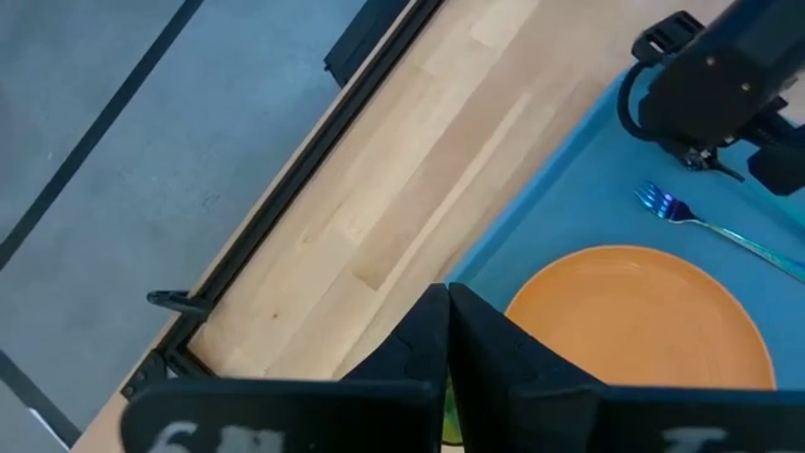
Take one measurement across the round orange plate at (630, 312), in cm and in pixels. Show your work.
Real size ≈ 22.7 cm
Edges: (507, 311), (750, 319)
Size in the image = √((750 − 507)² + (319 − 311)²) = 243 px
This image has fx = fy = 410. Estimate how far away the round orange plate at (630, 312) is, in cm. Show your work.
Depth = focal length × real size / size in the image = 410 × 22.7 / 243 = 38.3 cm
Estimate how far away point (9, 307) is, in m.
1.56
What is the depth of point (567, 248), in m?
0.43
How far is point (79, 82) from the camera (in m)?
1.70
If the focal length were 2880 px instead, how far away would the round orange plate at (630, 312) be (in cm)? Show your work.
Depth = focal length × real size / size in the image = 2880 × 22.7 / 243 = 269.0 cm
